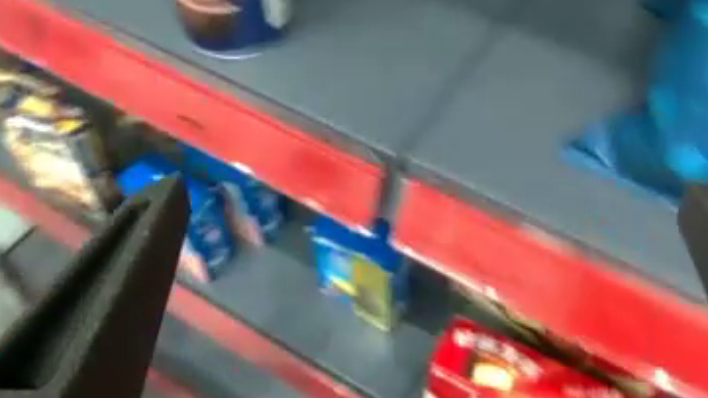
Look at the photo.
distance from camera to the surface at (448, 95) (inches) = 13.8
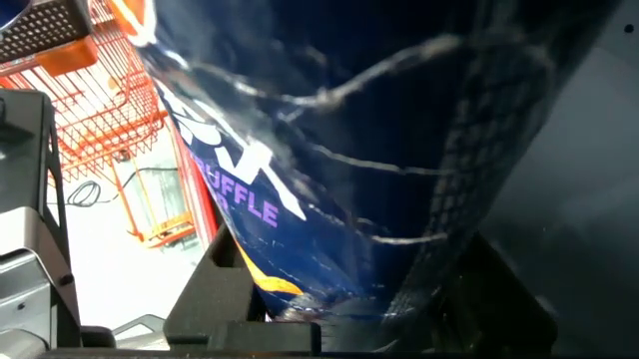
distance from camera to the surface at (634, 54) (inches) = 8.7
